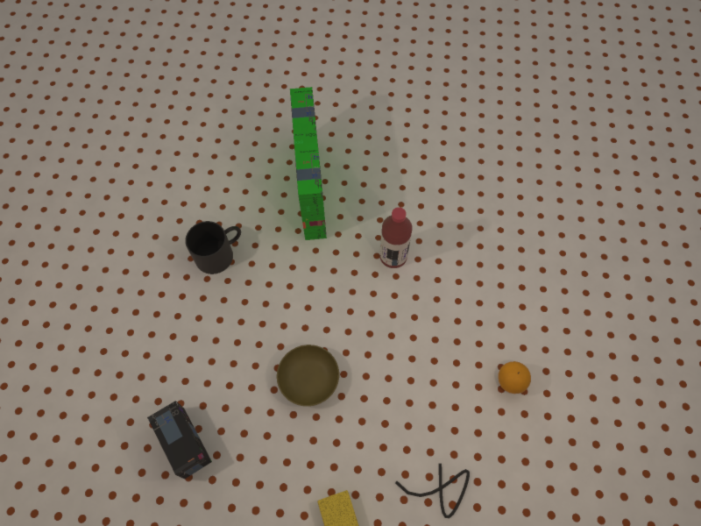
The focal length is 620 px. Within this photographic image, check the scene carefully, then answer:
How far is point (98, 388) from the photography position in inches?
53.48

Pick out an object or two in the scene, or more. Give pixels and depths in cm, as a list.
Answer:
- bowl [308, 375]: 136.4 cm
- mug [208, 244]: 150.2 cm
- bottle [395, 238]: 134.5 cm

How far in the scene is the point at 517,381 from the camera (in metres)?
1.299

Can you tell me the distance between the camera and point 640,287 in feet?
4.762

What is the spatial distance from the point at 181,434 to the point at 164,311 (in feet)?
1.022

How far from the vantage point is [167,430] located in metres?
1.248

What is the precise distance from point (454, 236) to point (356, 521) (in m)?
0.683

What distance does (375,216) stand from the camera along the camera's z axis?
60.47 inches

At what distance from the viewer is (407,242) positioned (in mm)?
1373

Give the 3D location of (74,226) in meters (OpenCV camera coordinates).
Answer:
(-0.675, -0.089, 1.530)

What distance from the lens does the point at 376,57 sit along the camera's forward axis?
175.4cm

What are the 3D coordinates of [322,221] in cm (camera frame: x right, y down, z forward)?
(-6.5, -9.5, 143.2)

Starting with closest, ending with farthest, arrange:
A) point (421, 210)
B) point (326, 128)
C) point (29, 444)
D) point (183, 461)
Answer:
point (183, 461)
point (29, 444)
point (421, 210)
point (326, 128)

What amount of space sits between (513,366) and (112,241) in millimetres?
976

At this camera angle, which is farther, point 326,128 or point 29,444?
point 326,128

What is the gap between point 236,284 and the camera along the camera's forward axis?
1.461 metres

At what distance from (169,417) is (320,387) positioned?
1.038ft

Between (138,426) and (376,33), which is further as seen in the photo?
(376,33)
